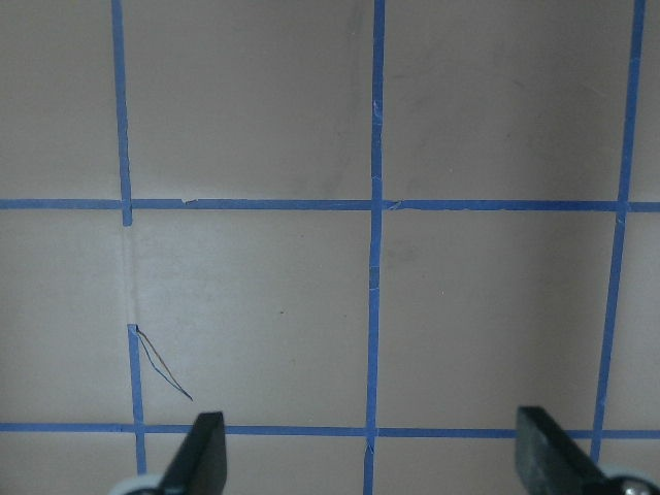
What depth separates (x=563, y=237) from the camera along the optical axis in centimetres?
46.9

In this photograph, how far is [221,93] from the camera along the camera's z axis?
1.484 ft

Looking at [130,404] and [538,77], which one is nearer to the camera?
[538,77]

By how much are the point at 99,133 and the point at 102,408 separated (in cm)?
28.5

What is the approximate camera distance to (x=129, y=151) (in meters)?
0.462

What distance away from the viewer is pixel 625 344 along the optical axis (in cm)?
48.7

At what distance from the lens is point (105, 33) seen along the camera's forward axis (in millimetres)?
445

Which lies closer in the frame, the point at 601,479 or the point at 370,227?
the point at 601,479

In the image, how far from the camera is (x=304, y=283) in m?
0.481

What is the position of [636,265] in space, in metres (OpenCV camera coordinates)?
(0.301, 0.018, 0.473)

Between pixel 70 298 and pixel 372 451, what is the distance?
35.1cm

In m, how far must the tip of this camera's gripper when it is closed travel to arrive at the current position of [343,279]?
0.321

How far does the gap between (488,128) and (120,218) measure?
0.367 meters

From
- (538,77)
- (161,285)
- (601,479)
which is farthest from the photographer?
(161,285)

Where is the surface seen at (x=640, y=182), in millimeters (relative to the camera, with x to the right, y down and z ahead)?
(297, -63, 459)

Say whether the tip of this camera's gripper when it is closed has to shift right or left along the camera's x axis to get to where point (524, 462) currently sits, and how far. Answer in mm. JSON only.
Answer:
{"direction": "right", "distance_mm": 44}

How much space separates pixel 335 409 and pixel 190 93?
34.8 cm

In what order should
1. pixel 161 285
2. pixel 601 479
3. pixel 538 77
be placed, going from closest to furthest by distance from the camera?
1. pixel 601 479
2. pixel 538 77
3. pixel 161 285

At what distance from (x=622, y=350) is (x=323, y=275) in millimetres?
314

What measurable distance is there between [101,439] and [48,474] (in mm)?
76

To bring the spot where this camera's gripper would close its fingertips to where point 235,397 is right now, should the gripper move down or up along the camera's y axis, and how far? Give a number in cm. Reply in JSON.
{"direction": "down", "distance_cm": 10.0}

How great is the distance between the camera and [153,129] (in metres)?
0.459

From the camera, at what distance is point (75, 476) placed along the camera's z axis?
0.520m

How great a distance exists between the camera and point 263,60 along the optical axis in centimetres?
44.7

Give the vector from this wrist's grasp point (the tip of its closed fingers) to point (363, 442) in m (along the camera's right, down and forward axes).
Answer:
(0.021, 0.150, 0.348)

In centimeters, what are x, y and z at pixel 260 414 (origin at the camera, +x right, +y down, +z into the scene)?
(-7.6, 17.5, 50.5)
